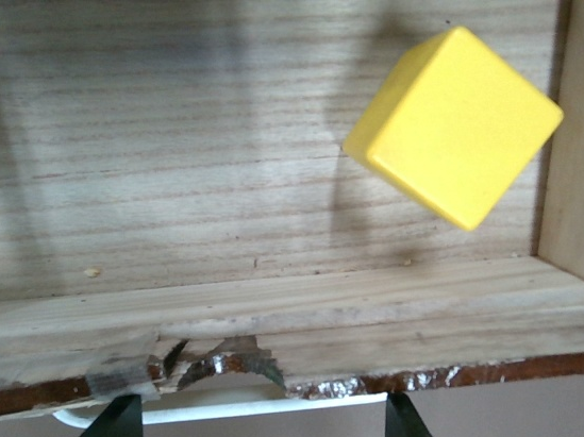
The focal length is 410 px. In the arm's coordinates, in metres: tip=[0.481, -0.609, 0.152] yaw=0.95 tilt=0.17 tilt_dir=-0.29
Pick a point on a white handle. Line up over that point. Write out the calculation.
White handle: pixel (245, 405)
Where the gripper would land: (264, 390)
Gap right in the picture ≈ -0.010 m
Gap up in the picture ≈ -0.007 m
Picture right, in the arm's axes = (cos(yaw), sin(yaw)) = (cos(0.95), sin(0.95)) = (0.582, 0.813)
Picture up, in the arm's axes = (-sin(yaw), cos(yaw)) = (-0.813, 0.582)
Move = gap right × picture right + gap up × picture up = -0.010 × (0.582, 0.813) + (-0.007) × (-0.813, 0.582) = (0.000, -0.012) m
Goal = tip + move = (0.481, -0.609) + (0.000, -0.012) = (0.481, -0.621) m
Length of the move = √(0.000² + (-0.012)²) = 0.012 m
Already lined up (within 0.02 m)? 0.012 < 0.02, so yes
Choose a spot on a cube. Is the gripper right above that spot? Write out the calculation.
Cube: pixel (455, 125)
Where the gripper would land: (264, 390)
Gap right in the picture ≈ 0.066 m
Gap up in the picture ≈ 0.109 m
Picture right, in the arm's axes = (cos(yaw), sin(yaw)) = (cos(0.95), sin(0.95)) = (0.582, 0.813)
Picture up, in the arm's axes = (-sin(yaw), cos(yaw)) = (-0.813, 0.582)
Move = gap right × picture right + gap up × picture up = 0.066 × (0.582, 0.813) + 0.109 × (-0.813, 0.582) = (-0.050, 0.117) m
Goal = tip + move = (0.481, -0.609) + (-0.050, 0.117) = (0.431, -0.492) m
Length of the move = √((-0.050)² + 0.117²) = 0.127 m
Lined up (within 0.02 m)? 0.127 ≥ 0.02, so no
